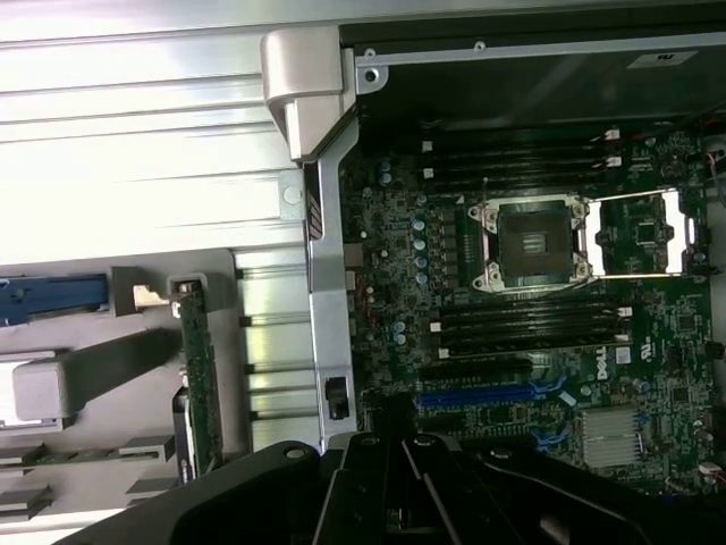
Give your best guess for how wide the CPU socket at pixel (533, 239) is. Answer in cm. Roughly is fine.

About 8 centimetres, judging by the image.

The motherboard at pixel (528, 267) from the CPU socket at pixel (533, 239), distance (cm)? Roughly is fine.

Straight line: 2 centimetres.

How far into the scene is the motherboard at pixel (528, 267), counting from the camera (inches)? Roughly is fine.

It's 14 inches away.

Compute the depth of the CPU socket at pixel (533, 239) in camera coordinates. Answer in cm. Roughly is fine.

That's 35 centimetres.

